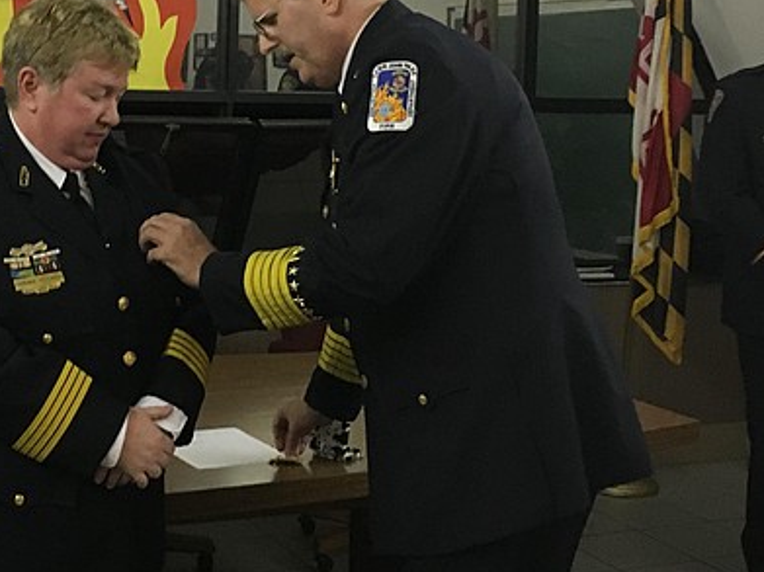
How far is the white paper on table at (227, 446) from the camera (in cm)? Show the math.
Endpoints: (175, 456), (270, 445)
Physical size ≈ 20.4 cm
Size in pixels = √((270 - 175)² + (456 - 445)²) = 96 px
Focal length ≈ 1390 px
Depth = focal length · physical size / size in pixels = 1390 · 20.4 / 96 = 295.4 cm
